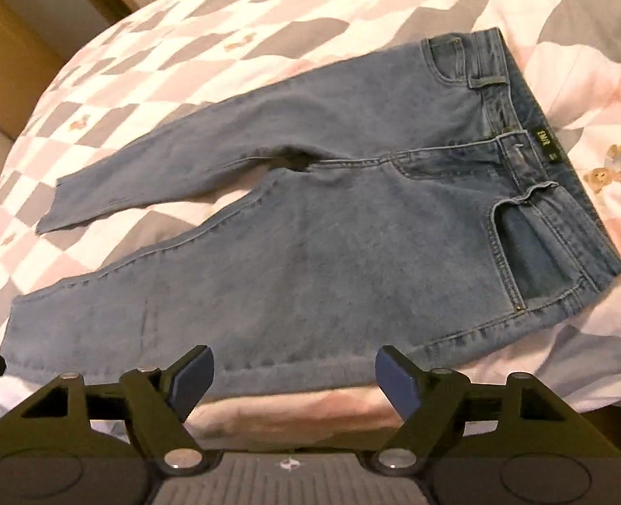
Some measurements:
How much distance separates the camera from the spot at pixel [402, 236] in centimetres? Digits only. 33.8
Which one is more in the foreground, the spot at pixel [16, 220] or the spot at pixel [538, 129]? spot at pixel [538, 129]
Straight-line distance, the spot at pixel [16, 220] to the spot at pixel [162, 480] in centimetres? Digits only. 101.7
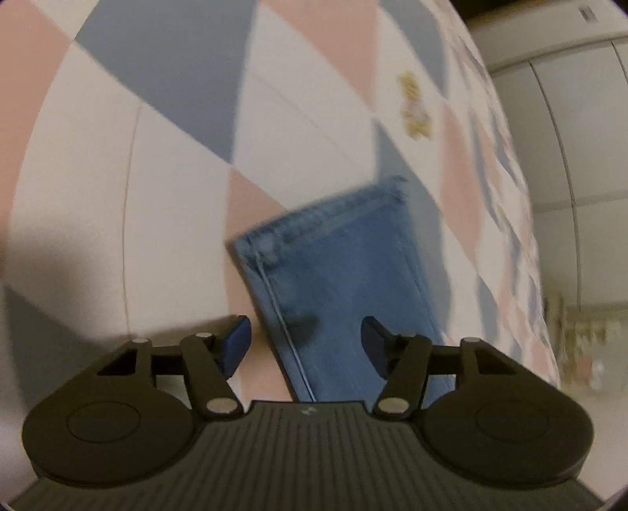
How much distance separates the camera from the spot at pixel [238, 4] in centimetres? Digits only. 14.7
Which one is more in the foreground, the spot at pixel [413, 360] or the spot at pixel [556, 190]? spot at pixel [413, 360]
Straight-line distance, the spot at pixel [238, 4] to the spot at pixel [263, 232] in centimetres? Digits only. 16.4
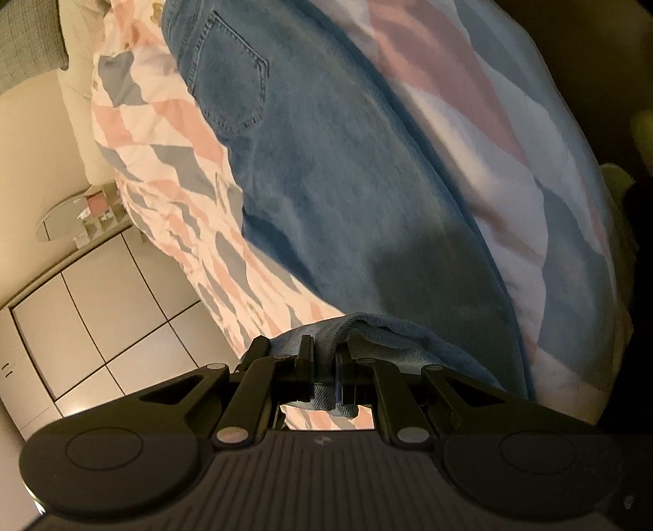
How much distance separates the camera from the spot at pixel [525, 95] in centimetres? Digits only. 12.5
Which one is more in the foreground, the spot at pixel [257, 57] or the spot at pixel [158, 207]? spot at pixel [257, 57]
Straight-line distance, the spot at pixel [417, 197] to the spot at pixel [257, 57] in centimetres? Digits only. 18.3
